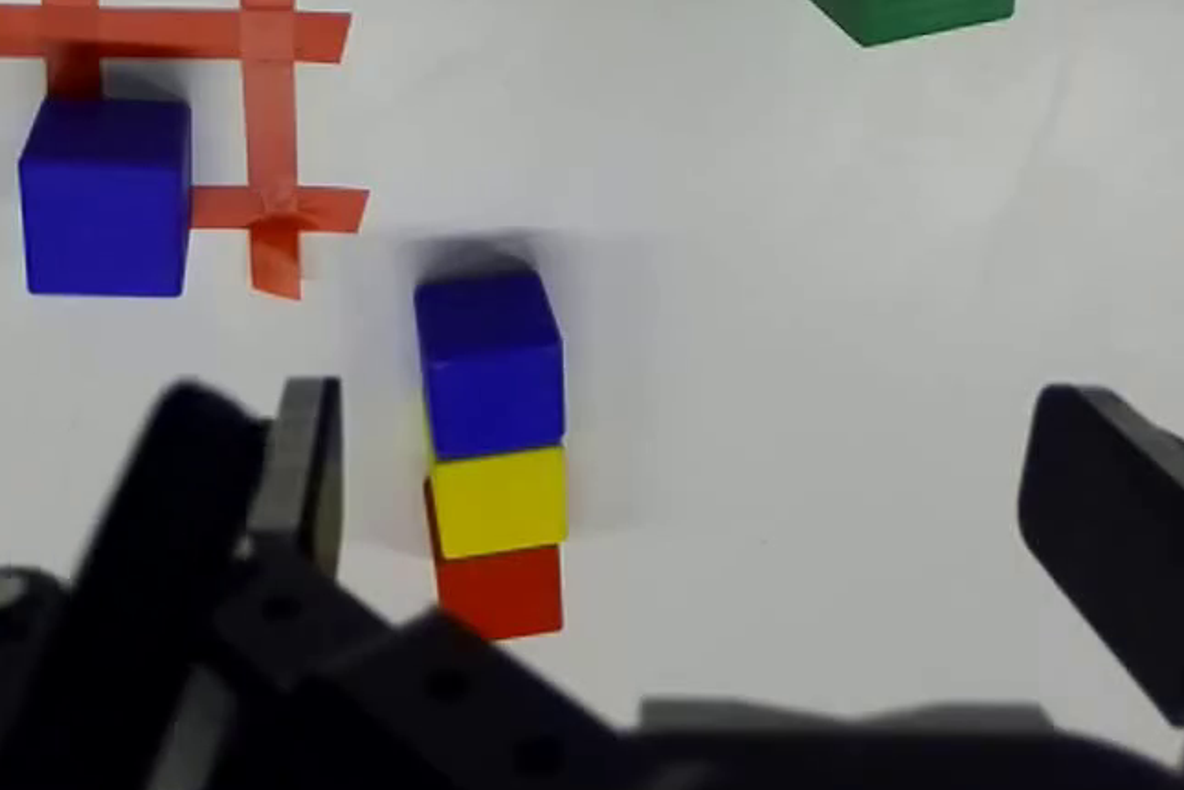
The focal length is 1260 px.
[INFO] the blue block @ (105, 162) physical width: 5.1 cm
[INFO] the blue block @ (105, 162) distance from viewpoint: 38.8 cm
